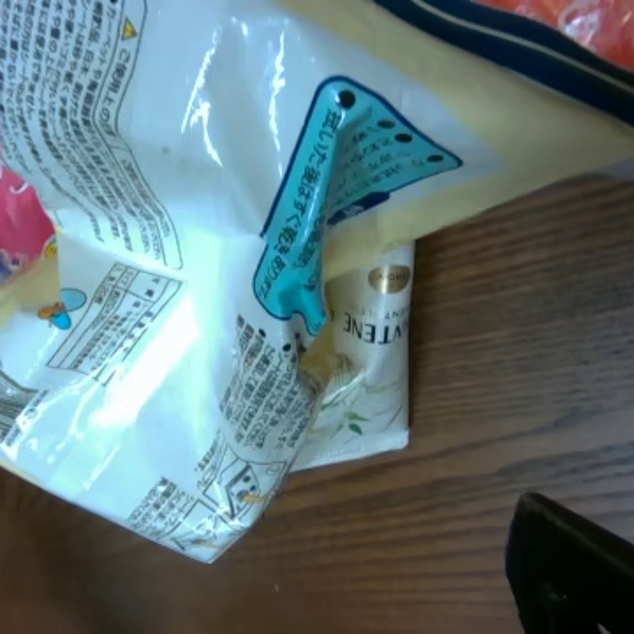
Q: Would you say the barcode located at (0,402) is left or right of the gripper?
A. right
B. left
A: B. left
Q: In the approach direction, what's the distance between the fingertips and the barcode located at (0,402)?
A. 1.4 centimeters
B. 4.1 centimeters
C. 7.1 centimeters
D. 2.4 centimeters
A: C. 7.1 centimeters
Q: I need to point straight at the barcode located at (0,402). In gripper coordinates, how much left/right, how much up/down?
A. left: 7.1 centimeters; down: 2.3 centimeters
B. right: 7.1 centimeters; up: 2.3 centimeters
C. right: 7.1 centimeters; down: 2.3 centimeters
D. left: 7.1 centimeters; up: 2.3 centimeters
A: A. left: 7.1 centimeters; down: 2.3 centimeters
